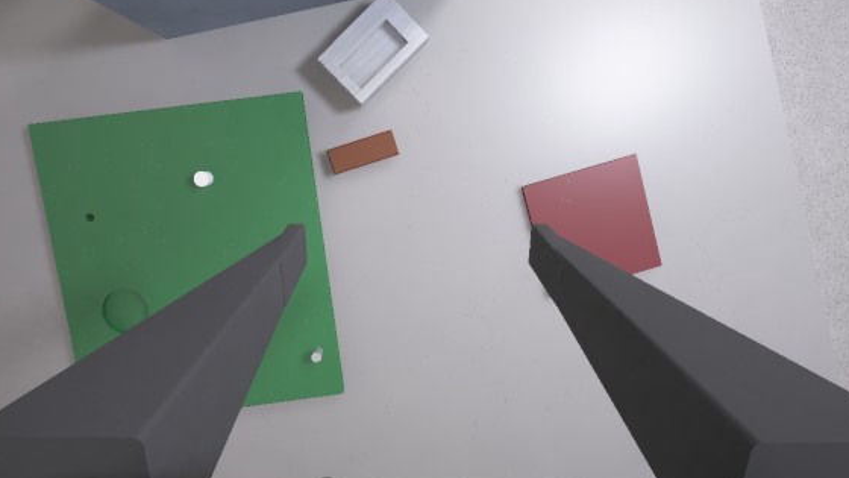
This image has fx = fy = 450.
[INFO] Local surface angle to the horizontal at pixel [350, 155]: 0°
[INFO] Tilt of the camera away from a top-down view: 12°
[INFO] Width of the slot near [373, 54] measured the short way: 20 mm
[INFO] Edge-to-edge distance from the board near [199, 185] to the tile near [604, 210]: 143 mm
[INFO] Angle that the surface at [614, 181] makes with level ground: 0°
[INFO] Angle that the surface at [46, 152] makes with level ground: 0°
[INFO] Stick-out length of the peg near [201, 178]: 7 mm
